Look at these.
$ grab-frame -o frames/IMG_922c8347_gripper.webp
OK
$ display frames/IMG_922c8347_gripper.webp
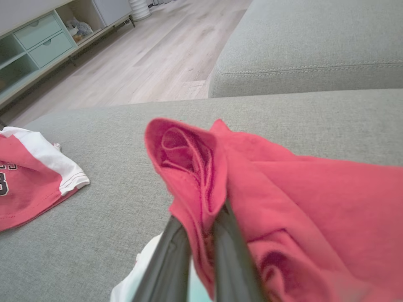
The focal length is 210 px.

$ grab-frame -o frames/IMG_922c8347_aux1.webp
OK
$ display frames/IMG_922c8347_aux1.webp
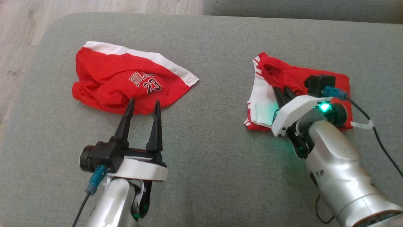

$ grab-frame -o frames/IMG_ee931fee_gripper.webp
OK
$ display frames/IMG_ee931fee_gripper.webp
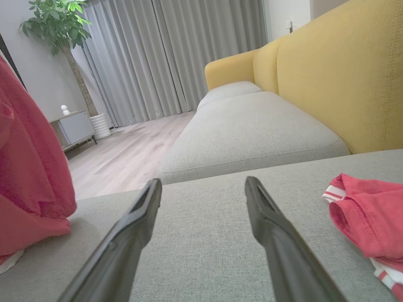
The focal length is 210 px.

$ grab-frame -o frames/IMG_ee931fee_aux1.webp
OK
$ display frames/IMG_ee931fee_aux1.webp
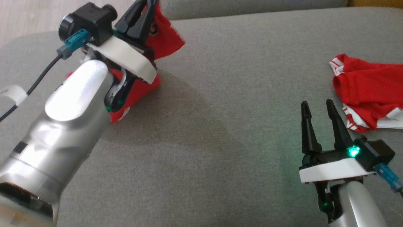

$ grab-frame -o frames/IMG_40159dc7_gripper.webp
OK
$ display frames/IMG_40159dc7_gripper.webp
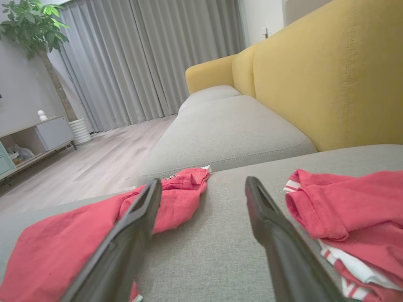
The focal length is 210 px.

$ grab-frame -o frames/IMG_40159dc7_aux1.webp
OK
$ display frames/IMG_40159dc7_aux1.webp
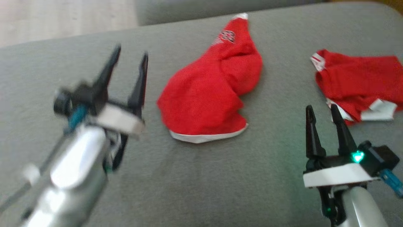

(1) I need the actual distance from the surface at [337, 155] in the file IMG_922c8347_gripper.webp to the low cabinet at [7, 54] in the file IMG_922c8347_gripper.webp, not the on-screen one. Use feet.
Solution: 7.8 feet
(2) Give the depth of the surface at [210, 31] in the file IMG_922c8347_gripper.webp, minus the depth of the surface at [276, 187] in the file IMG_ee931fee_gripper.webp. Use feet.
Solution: 4.5 feet
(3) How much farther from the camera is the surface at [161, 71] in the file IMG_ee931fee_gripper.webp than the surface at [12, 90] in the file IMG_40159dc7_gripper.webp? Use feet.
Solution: 3.4 feet
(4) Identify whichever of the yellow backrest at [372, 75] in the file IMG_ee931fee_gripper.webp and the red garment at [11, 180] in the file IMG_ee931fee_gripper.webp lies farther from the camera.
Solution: the yellow backrest
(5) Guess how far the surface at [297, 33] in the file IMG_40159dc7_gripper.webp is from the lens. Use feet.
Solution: 2.3 feet
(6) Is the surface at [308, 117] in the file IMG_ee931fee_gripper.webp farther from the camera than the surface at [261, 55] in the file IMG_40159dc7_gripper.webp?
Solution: no
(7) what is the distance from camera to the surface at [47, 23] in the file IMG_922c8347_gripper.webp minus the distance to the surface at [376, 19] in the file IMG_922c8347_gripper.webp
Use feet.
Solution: 4.5 feet
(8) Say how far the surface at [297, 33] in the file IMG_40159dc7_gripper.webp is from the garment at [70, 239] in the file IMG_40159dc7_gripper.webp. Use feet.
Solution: 2.7 feet
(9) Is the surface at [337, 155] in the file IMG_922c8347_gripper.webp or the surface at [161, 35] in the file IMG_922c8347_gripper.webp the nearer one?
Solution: the surface at [337, 155] in the file IMG_922c8347_gripper.webp
